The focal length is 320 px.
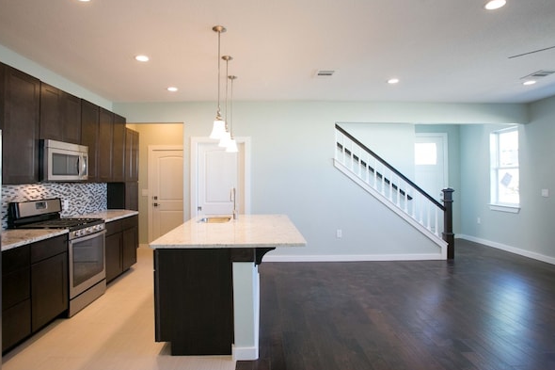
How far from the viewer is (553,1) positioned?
226 centimetres

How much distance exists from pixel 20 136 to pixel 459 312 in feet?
14.4

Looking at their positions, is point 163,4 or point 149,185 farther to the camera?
point 149,185

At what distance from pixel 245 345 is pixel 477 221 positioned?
6.08 meters

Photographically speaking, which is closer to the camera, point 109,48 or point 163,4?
point 163,4

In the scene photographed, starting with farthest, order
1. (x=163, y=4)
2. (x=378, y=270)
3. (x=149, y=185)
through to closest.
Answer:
(x=149, y=185), (x=378, y=270), (x=163, y=4)

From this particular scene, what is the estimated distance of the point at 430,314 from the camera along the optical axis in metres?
3.14

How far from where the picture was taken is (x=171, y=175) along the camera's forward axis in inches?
238

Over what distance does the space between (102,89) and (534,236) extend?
703 centimetres

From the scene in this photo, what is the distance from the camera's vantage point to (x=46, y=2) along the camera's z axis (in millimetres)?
2207

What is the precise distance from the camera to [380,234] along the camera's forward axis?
5.21 meters

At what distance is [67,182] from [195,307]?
2394mm

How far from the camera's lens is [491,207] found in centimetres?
620

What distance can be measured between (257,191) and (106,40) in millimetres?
2910

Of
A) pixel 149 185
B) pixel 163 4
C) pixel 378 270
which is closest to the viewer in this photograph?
pixel 163 4

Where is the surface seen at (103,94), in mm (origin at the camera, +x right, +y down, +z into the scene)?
(-2525, -1316, 4593)

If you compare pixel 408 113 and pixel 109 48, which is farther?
pixel 408 113

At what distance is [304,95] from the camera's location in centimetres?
474

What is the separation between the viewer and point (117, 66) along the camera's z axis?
11.3 feet

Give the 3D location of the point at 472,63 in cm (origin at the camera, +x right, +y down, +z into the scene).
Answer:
(211, -131, 346)

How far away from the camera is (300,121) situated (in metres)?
5.10

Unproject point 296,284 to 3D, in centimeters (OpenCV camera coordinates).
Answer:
(24, 123, 400)

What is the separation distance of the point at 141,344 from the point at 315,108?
3944mm
